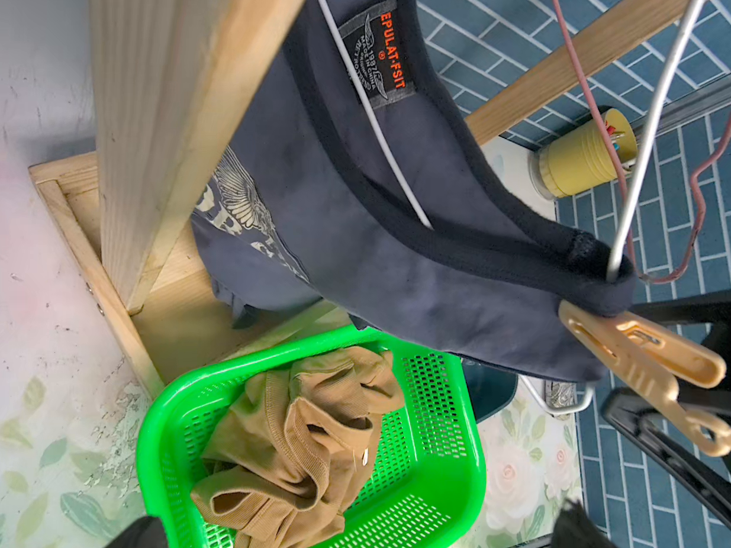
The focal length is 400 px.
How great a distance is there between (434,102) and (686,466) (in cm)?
20.5

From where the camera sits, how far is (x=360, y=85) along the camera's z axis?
21.2cm

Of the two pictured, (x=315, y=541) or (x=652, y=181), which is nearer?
(x=315, y=541)

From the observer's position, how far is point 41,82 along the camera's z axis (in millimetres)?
412

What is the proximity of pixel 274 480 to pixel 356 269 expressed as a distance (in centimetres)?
25.6

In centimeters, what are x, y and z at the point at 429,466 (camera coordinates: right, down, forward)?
(8.7, 25.1, 54.1)

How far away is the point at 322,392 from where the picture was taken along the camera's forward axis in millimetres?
419

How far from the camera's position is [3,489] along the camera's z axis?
33.4 centimetres

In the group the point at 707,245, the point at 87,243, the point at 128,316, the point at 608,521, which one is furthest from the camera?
the point at 608,521

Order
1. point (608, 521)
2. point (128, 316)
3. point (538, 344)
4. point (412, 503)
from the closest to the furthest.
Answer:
1. point (538, 344)
2. point (128, 316)
3. point (412, 503)
4. point (608, 521)

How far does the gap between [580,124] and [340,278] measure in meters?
0.78

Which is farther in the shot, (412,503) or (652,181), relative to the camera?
(652,181)

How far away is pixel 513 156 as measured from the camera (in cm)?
82.8

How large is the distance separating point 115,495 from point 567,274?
43.9cm

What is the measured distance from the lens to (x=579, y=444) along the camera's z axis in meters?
0.84

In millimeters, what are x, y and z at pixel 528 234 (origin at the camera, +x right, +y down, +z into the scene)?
(77, -17, 192)

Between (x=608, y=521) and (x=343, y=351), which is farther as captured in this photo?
(x=608, y=521)

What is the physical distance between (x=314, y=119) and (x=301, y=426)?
29.4cm

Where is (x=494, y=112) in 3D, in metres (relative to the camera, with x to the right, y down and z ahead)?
(0.184, -0.215, 0.586)

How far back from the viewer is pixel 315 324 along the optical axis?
18.32 inches

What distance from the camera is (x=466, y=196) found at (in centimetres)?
20.1

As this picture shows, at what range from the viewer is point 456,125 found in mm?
200

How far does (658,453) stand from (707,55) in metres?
0.73
